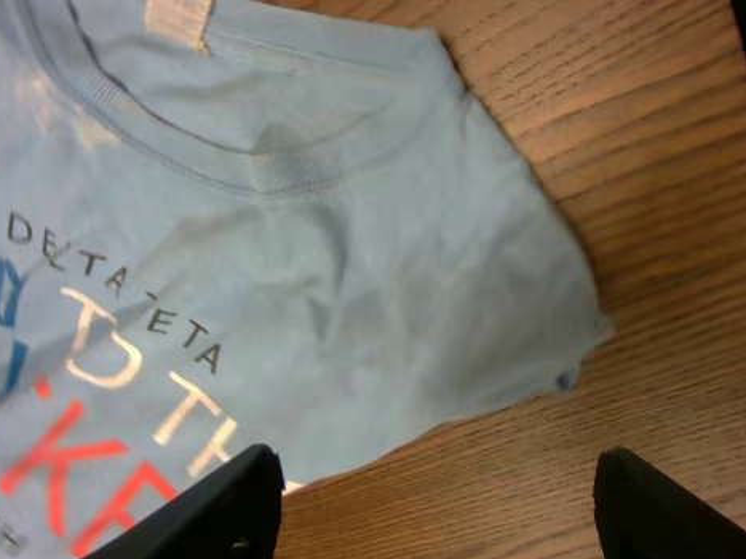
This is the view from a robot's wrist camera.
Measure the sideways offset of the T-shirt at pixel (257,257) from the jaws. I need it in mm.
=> Left by 80 millimeters
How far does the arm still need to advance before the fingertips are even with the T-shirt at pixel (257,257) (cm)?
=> 14.2 centimeters
